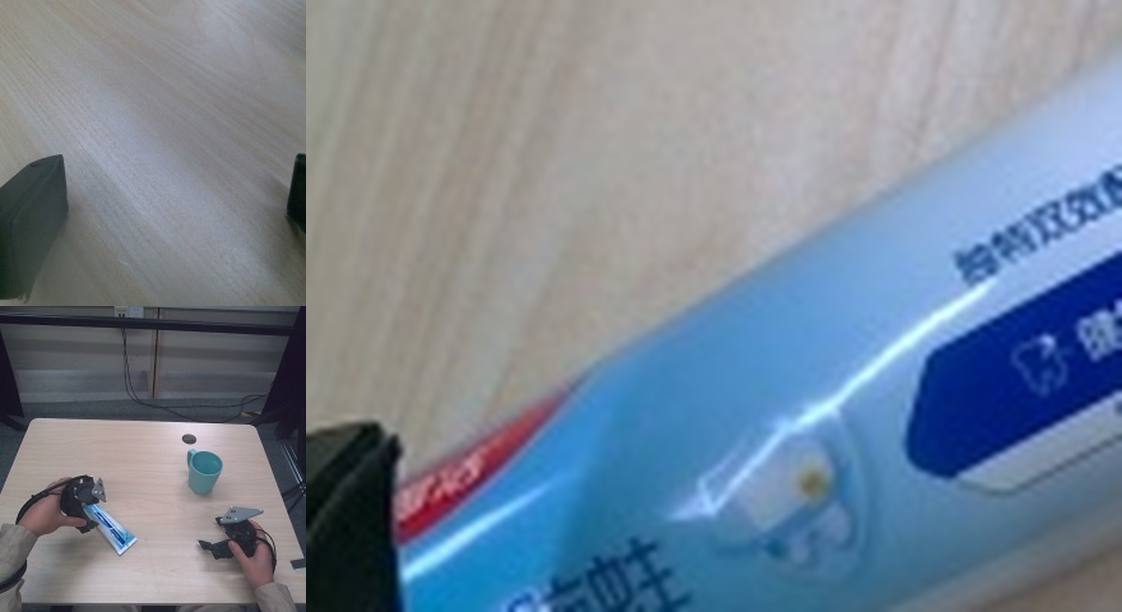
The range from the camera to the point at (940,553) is 123mm.
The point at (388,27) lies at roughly 177mm from the camera.
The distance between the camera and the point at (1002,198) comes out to 125mm.
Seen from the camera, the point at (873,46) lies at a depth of 159mm.
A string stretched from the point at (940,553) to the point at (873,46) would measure 65mm.
